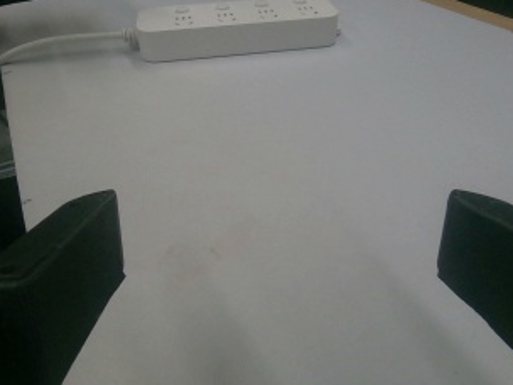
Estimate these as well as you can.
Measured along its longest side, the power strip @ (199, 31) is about 196 mm.
